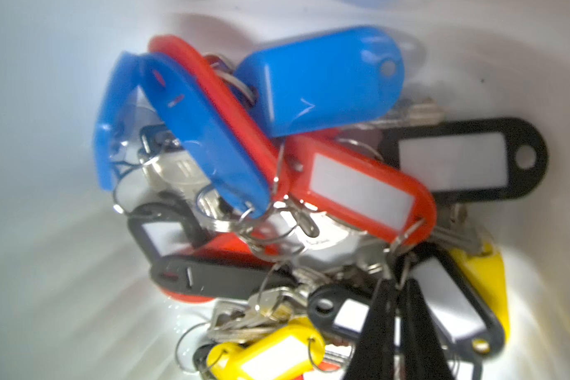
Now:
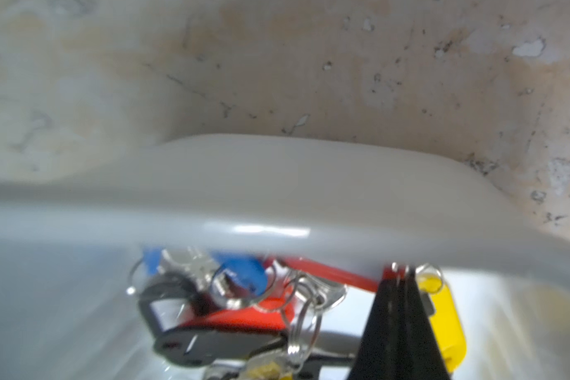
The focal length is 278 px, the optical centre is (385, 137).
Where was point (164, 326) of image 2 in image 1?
[161, 252]
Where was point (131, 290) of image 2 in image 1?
[118, 209]
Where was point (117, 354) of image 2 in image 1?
[112, 279]
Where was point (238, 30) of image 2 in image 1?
out of view
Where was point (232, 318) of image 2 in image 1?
[229, 250]
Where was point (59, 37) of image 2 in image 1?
out of view
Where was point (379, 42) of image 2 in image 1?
out of view
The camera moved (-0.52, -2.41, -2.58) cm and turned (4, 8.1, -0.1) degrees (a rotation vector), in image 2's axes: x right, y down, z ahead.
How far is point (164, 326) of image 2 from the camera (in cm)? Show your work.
In image 1: (161, 252)
Lens distortion: small, but non-square pixels can throw off triangulation
Depth by eye ≈ 10.7 cm
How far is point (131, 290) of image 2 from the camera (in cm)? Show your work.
In image 1: (118, 209)
Lens distortion: small, but non-square pixels can throw off triangulation
Depth by eye ≈ 10.3 cm
